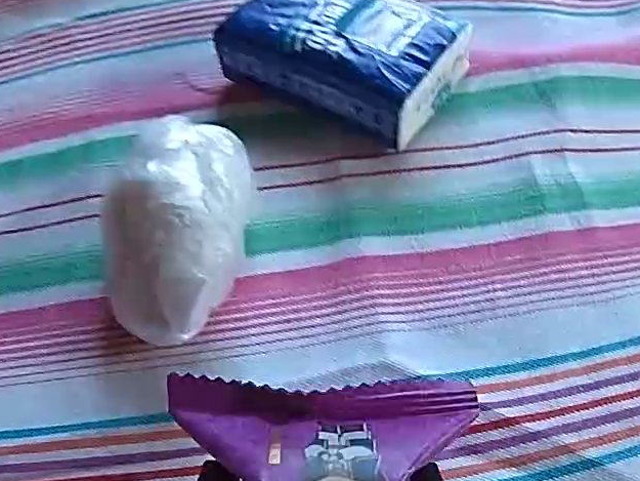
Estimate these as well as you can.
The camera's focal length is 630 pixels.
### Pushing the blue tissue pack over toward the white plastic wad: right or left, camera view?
left

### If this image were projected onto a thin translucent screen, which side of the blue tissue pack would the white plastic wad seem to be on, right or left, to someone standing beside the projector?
left

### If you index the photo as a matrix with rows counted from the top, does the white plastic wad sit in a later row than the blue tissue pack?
yes

